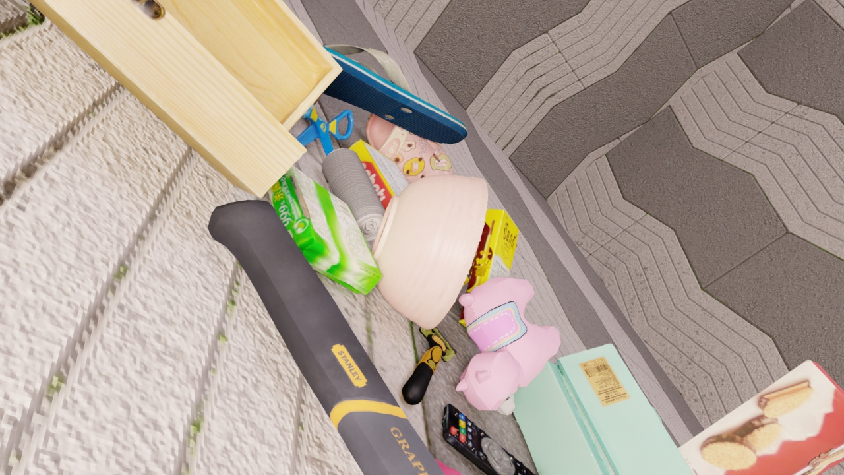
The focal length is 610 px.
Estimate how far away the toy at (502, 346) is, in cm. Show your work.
Edges: (508, 277), (508, 414)
Actual size ~ 14.1 cm
Size in the image = 414 - 277 = 137 px
Depth = focal length * actual size / size in the image = 610 * 14.1 / 137 = 62.8 cm
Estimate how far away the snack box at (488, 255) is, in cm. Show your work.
Edges: (494, 209), (470, 292)
Actual size ~ 10.6 cm
Size in the image = sqrt((494 - 470)**2 + (292 - 209)**2) = 86 px
Depth = focal length * actual size / size in the image = 610 * 10.6 / 86 = 75.2 cm
